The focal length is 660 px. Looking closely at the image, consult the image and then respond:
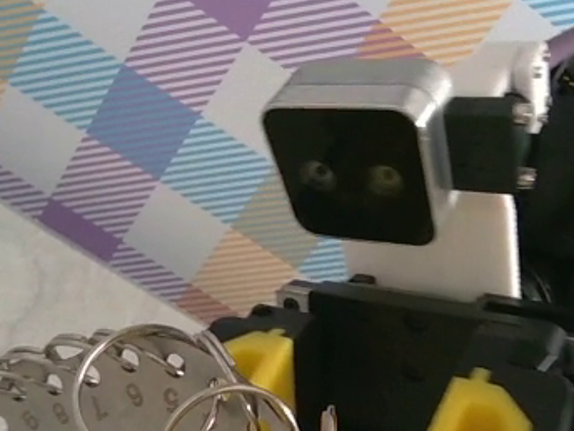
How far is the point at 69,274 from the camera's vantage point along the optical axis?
628 millimetres

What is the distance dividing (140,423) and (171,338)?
0.061 feet

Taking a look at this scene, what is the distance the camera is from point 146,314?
645 mm

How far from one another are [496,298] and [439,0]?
0.466 metres

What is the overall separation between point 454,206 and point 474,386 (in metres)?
0.053

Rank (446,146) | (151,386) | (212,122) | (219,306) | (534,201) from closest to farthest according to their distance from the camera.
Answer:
(151,386) < (446,146) < (534,201) < (212,122) < (219,306)

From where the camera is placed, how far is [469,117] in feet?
0.482

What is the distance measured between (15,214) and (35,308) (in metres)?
0.120

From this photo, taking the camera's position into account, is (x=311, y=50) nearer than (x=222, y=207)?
Yes

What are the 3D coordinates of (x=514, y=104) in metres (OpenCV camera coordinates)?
(0.051, -0.025, 0.145)

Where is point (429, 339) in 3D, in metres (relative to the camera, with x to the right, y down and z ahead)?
(0.038, 0.033, 0.171)

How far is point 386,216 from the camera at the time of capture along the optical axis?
167mm

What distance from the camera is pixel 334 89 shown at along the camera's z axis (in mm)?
157

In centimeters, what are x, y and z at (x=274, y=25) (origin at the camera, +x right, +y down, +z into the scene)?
(-1.1, -17.6, 61.6)

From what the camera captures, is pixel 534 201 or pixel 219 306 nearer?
pixel 534 201

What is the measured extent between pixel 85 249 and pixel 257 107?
0.857ft

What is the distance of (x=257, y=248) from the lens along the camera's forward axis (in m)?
0.718

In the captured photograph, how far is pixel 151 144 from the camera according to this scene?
0.684 meters

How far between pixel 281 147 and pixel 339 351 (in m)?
0.061

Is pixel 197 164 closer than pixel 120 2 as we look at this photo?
No

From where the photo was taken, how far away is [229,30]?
2.048ft

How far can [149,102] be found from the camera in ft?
2.183

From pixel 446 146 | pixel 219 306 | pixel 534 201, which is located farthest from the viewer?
pixel 219 306
